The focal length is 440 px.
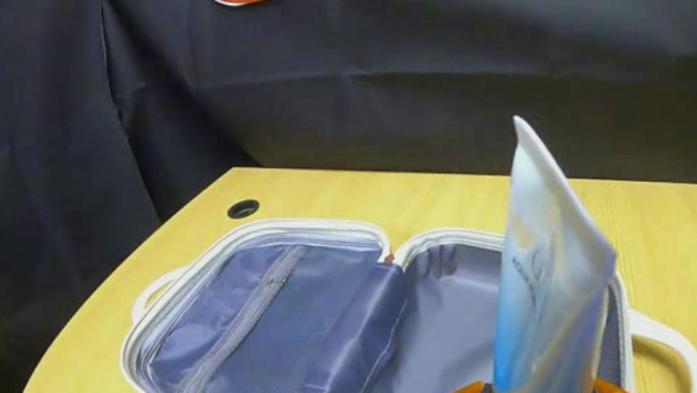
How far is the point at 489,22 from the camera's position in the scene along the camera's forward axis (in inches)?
18.84

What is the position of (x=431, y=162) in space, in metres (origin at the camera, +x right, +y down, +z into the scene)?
(0.124, -0.058, 0.625)

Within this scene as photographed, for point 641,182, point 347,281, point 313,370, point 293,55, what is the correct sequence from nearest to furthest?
point 313,370, point 347,281, point 641,182, point 293,55

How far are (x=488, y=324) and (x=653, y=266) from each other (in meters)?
0.208

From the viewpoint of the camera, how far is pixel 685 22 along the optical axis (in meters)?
0.352

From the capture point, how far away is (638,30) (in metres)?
0.389

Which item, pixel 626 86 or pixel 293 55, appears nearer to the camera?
pixel 626 86

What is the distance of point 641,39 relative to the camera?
15.50 inches

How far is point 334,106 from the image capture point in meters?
0.644

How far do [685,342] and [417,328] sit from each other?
232 mm

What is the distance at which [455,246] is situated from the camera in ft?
1.286

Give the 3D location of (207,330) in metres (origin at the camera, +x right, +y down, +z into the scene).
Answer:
(-0.143, 0.131, 0.364)

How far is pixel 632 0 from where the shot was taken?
0.376 m

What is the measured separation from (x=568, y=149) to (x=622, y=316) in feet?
1.108

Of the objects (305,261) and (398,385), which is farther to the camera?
(305,261)

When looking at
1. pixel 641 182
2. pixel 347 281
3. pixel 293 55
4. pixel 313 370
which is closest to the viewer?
pixel 313 370

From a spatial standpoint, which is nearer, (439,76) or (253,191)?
(439,76)

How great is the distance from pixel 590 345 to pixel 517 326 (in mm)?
20

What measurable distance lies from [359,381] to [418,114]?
0.428 m

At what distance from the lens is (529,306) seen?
0.311 ft

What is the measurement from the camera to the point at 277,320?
36.1cm

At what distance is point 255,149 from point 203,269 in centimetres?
38.1

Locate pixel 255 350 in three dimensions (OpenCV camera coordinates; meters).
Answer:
(-0.089, 0.138, 0.331)
